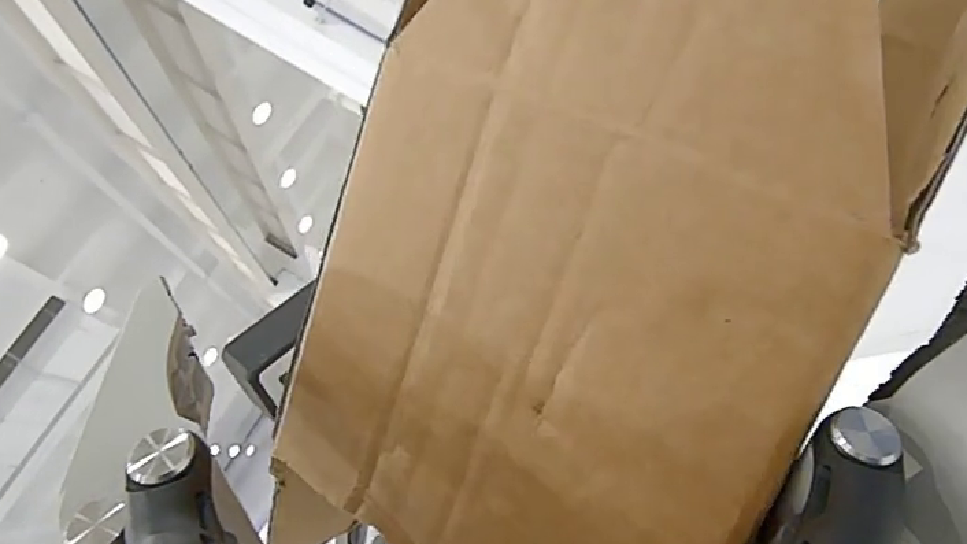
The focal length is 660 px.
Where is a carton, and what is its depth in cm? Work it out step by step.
Pixel: (654, 148)
Edge pixels: (389, 50), (911, 242)
Apparent size = √((911 − 389)² + (242 − 50)²) = 556 px
True size ≈ 9.5 cm
Depth = focal length × true size / apparent size = 660 × 9.5 / 556 = 11.3 cm
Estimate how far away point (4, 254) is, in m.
4.05
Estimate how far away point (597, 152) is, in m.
0.11
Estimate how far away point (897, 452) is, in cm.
7.7
